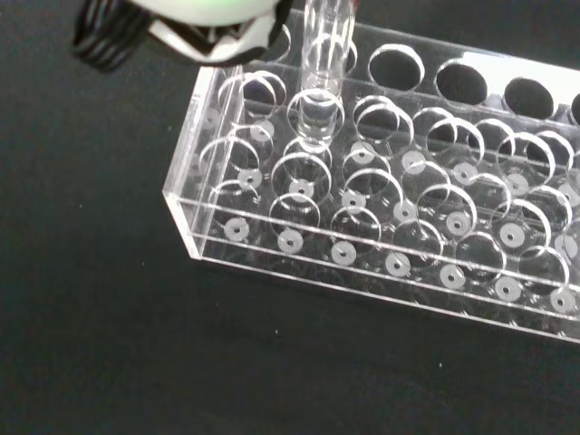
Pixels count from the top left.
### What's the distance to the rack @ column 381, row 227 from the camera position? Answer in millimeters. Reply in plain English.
In camera coordinates, the rack @ column 381, row 227 has a depth of 240 mm.

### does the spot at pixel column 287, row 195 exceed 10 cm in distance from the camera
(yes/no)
Yes.

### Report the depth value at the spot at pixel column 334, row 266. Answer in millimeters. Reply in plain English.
In this image, the depth of the spot at pixel column 334, row 266 is roughly 239 mm.

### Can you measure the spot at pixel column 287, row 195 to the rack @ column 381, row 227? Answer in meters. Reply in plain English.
The spot at pixel column 287, row 195 and the rack @ column 381, row 227 sit about 0.043 m from each other.

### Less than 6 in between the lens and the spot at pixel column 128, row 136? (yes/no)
No.

